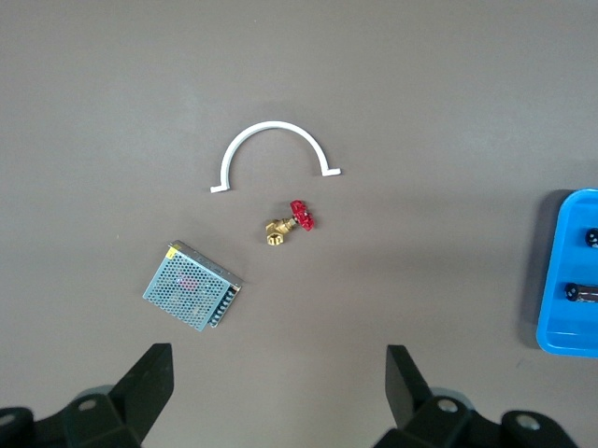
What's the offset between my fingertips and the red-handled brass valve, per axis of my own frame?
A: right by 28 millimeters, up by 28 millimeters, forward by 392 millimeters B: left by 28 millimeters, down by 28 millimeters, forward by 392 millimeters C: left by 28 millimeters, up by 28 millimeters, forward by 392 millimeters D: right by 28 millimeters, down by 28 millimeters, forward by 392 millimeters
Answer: C
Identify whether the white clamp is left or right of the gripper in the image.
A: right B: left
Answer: B
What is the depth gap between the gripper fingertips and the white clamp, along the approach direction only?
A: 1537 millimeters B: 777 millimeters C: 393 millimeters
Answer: C
